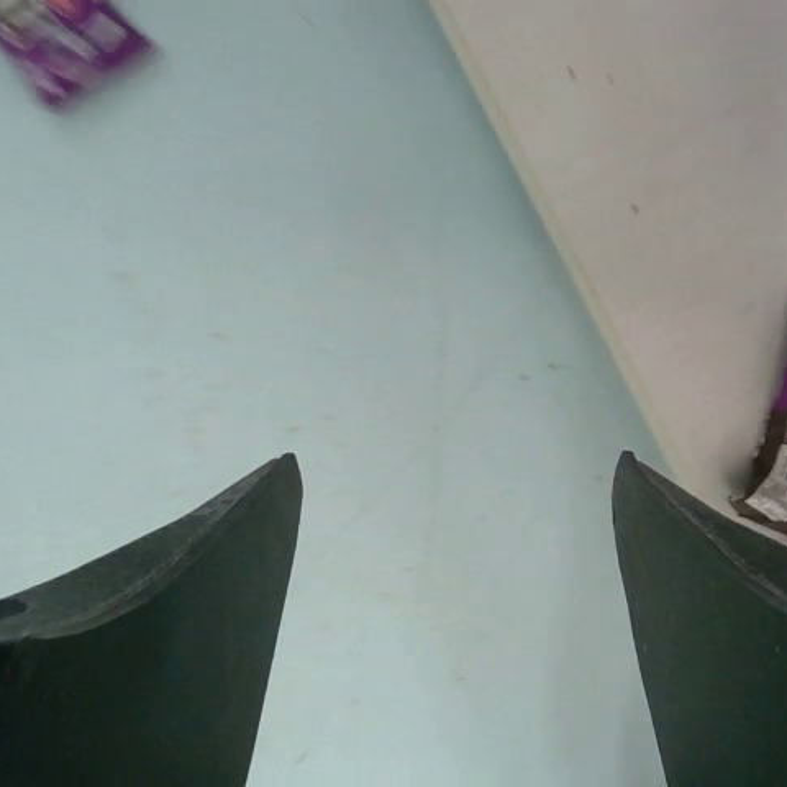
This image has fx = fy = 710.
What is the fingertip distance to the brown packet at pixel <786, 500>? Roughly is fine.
roughly 25 cm
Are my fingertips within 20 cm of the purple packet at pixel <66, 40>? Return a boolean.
false
